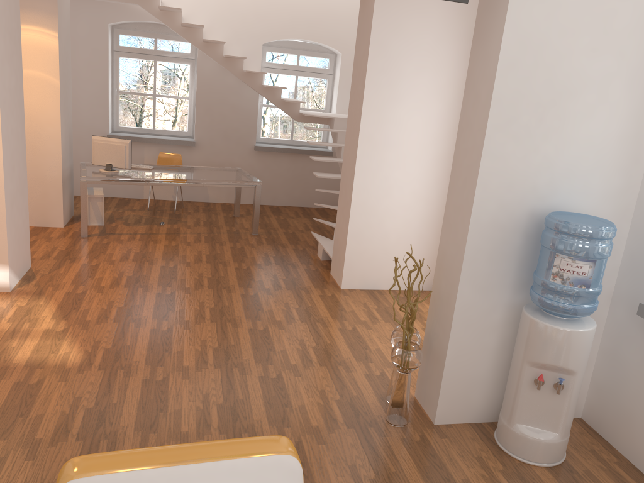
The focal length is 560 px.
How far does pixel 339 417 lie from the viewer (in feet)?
11.9

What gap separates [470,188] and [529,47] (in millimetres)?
835

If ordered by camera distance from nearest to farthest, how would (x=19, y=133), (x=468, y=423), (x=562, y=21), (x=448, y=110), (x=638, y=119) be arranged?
(x=562, y=21)
(x=638, y=119)
(x=468, y=423)
(x=19, y=133)
(x=448, y=110)

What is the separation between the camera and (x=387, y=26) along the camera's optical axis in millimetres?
5277

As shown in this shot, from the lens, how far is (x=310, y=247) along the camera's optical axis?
736 centimetres

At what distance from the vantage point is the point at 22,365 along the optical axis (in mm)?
3869

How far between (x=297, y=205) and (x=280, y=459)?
765 centimetres

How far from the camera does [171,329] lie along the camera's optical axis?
182 inches

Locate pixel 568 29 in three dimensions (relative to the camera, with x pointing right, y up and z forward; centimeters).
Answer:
(137, 118, 309)

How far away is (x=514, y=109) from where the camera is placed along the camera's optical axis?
10.4 ft

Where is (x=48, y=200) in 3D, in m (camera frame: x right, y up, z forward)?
(-3.42, 0.51, 6.98)

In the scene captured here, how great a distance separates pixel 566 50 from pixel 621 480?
8.27 feet

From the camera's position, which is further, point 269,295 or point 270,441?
point 269,295

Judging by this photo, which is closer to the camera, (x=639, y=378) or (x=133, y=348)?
(x=639, y=378)

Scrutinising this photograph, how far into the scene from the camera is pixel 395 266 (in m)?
3.44

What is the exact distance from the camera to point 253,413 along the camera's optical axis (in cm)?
358

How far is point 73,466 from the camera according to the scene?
2019 millimetres

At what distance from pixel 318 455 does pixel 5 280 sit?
3420 mm

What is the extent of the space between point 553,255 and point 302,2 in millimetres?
7007

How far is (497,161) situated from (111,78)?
24.1ft

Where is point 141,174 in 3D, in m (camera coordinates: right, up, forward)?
(-2.29, 0.85, 7.10)

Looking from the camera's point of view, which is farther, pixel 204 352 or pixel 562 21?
pixel 204 352

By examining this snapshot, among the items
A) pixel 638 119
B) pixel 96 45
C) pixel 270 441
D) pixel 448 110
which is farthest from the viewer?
pixel 96 45
